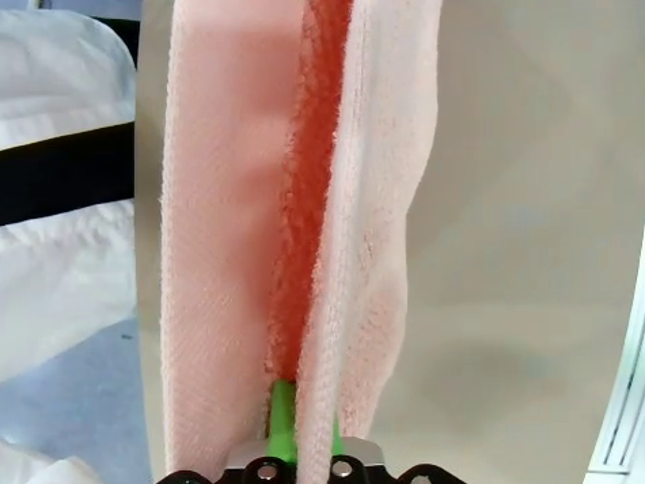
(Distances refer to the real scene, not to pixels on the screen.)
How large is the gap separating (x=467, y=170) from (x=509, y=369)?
0.727ft

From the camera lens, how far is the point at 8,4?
5.429 feet

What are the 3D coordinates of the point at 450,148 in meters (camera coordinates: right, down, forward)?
(0.132, -0.097, 0.492)

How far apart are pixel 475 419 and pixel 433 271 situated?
182 mm

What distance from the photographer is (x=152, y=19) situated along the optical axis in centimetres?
55.2

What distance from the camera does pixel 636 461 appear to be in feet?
1.992

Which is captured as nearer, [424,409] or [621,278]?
[621,278]

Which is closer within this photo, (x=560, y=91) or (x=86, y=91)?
(x=560, y=91)

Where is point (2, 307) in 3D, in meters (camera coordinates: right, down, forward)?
(-0.333, 0.063, 0.433)

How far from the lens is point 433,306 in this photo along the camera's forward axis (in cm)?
52.0

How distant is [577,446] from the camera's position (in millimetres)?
497

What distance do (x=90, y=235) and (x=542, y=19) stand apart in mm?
554

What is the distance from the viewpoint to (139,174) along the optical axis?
581mm

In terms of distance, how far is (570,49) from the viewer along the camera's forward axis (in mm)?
443

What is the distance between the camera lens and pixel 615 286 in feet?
1.527

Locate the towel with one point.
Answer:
(230, 215)

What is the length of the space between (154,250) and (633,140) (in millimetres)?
572

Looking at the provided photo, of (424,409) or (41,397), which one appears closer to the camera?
(424,409)
